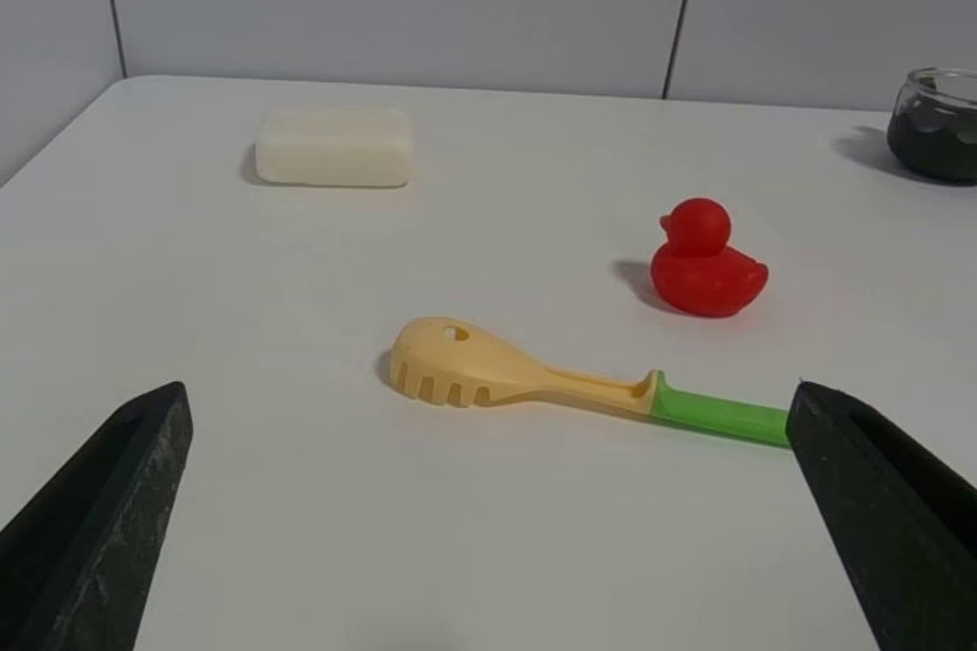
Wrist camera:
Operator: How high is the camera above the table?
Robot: The camera is at 7.8 inches.
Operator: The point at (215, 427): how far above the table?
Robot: Its height is 0.0 inches.
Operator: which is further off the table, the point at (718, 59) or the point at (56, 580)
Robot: The point at (56, 580) is higher.
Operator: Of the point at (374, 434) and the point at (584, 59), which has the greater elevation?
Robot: It's the point at (584, 59).
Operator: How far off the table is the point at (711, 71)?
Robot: It's 0.7 inches up.
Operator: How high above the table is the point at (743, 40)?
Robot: It's 1.6 inches up.
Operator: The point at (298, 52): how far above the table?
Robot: It's 0.7 inches up.
